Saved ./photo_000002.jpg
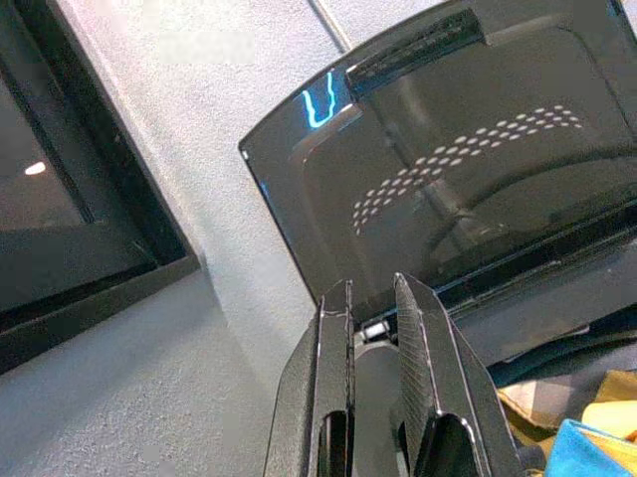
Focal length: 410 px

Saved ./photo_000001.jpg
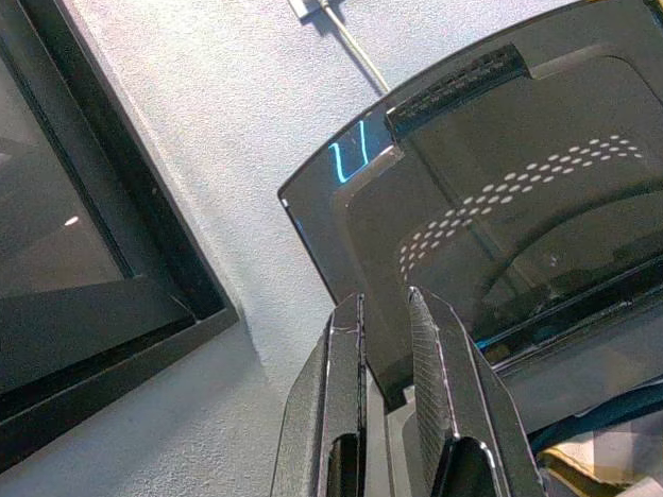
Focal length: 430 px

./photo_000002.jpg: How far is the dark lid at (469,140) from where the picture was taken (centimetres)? Roughly 45.1 cm.
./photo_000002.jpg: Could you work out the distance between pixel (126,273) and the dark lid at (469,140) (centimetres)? Just about 43.4 cm.
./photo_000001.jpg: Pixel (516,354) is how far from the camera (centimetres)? That's 43.9 cm.
